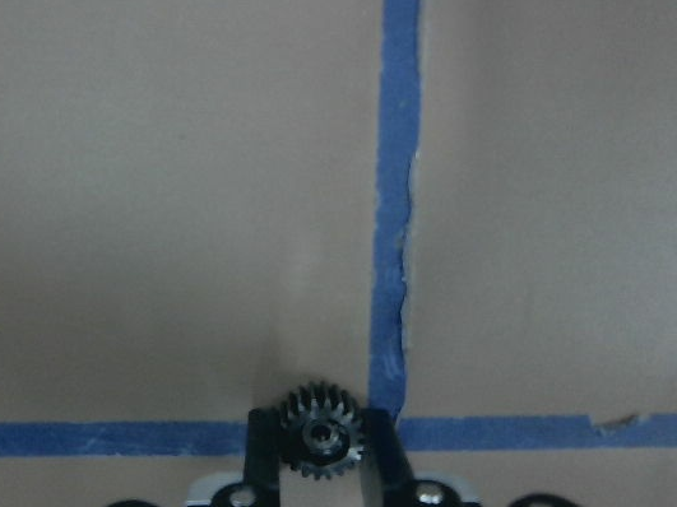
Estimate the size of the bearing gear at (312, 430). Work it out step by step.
Actual size ≈ 2.0 cm
Edges: (284, 431), (361, 429)
Apparent size = √((361 − 284)² + (431 − 429)²) = 77 px
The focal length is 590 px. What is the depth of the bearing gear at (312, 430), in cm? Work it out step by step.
Distance = focal length × actual size / apparent size = 590 × 2.0 / 77 = 15.3 cm
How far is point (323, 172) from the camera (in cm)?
14.4
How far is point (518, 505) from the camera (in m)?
0.107
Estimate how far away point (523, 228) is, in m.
0.148
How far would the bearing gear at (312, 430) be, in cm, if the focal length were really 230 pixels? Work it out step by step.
Distance = focal length × actual size / apparent size = 230 × 2.0 / 77 = 6.0 cm
